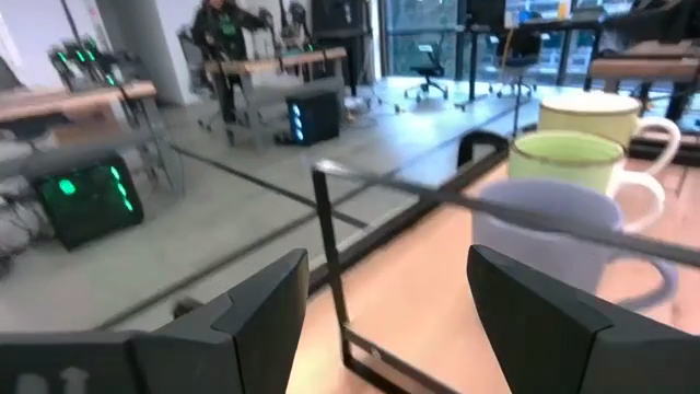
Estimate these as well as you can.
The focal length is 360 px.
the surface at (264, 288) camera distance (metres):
0.08
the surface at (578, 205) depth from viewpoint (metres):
0.23
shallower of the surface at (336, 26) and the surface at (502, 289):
surface at (502, 289)
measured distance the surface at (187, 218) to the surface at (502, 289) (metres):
2.63
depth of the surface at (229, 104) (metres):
3.48
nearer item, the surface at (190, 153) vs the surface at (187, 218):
surface at (187, 218)
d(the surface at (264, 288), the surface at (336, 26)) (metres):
3.94
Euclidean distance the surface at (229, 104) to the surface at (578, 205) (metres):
3.65
